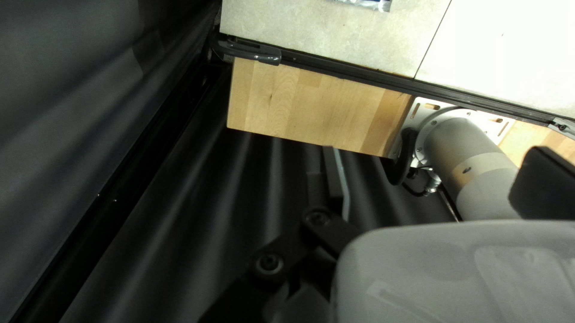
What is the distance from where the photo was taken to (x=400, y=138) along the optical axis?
0.565 metres

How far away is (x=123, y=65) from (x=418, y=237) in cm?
60.8

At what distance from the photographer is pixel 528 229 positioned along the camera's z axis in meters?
0.078

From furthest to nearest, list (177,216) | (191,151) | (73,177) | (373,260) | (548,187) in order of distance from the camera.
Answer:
(191,151) > (177,216) > (73,177) > (548,187) > (373,260)

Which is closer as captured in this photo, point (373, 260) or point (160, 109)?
point (373, 260)

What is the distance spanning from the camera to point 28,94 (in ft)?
1.141

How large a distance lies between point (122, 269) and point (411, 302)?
0.599 meters

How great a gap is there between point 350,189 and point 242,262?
33.8 cm

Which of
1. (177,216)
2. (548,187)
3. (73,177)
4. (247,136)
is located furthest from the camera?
(247,136)

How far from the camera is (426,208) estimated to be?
0.786 metres

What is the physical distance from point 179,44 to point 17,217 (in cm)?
61.4

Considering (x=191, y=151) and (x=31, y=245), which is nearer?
(x=31, y=245)

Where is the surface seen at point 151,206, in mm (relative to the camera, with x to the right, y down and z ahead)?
(-286, 90, 675)

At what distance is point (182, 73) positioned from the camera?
1.123 meters

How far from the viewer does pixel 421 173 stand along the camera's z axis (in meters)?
0.589

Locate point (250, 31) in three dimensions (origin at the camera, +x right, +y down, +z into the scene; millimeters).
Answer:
(-53, -189, 462)

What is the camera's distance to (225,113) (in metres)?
1.027

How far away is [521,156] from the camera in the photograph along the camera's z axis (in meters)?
0.588

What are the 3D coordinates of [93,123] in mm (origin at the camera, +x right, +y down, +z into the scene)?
(-314, -65, 520)

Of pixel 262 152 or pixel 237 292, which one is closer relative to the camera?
pixel 237 292

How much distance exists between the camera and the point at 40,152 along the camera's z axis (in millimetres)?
405

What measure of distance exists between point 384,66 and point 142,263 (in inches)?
20.62

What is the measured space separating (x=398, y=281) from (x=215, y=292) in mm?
538
